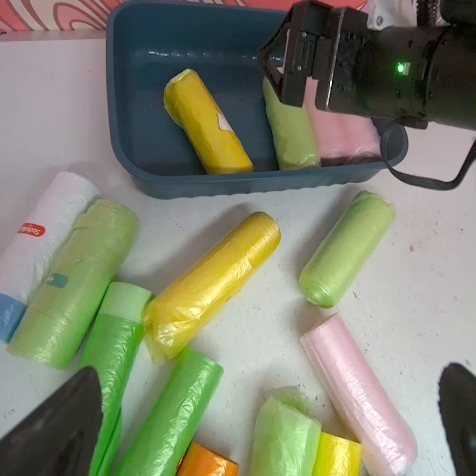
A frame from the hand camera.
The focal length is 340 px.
Which horizontal direction does the light green roll located at (65,301) take toward the pink roll located at (368,412) in this image, right or left?
a: left
b: right
b
Check this for me: is the pink roll located at (368,412) wider than 0.81in?
a: No
b: Yes
b
With the pink roll located at (368,412) as the reference, is the light green roll located at (65,301) down or up on screen?
a: down
b: up
b
